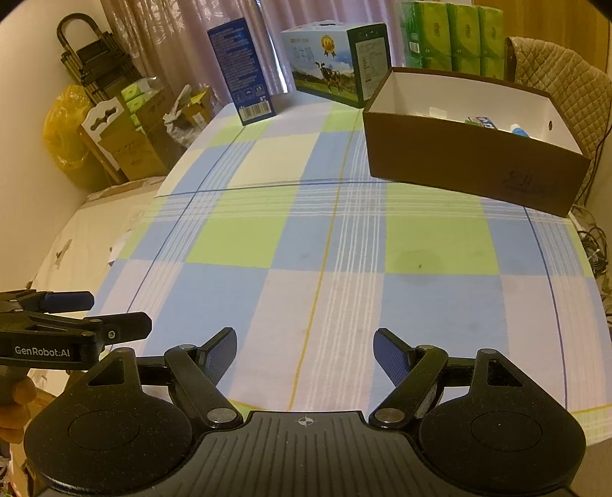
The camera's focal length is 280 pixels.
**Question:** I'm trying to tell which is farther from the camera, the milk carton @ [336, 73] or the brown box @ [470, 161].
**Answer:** The milk carton

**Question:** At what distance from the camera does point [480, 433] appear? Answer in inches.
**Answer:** Approx. 1.8 inches

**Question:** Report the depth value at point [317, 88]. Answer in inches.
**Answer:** Approx. 26.3 inches

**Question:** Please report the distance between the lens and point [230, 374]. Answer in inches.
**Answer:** Approx. 11.6 inches

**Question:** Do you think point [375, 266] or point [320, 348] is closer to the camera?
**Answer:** Point [320, 348]

